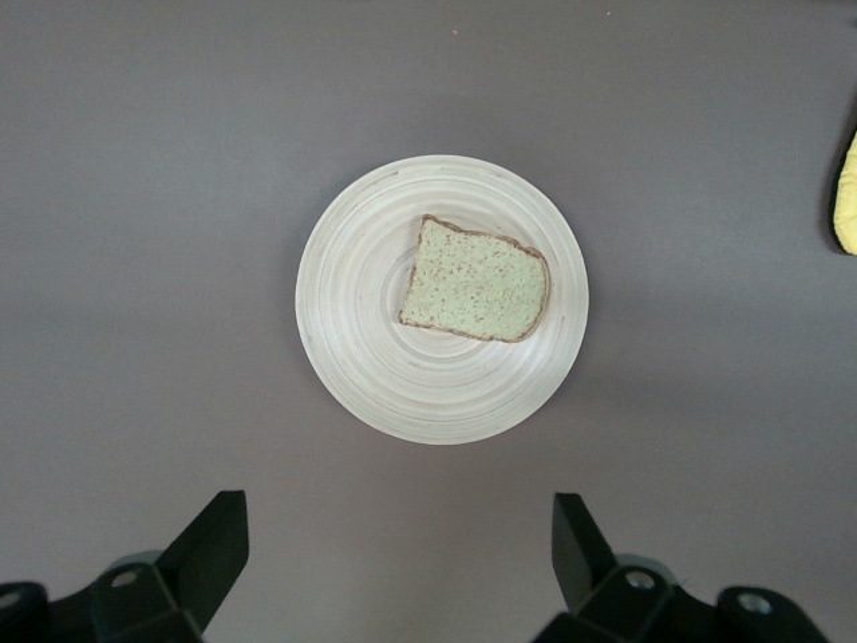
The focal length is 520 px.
Please check if the toast's width goes beyond 70mm. Reply YES or NO. -> YES
I want to know how far the toast at pixel column 476, row 280 is from the plate at pixel column 362, row 336. No need to be exact. -> Roughly 138mm
How far is the toast from me, looking through this camera? No need to be exact. -> Roughly 539mm
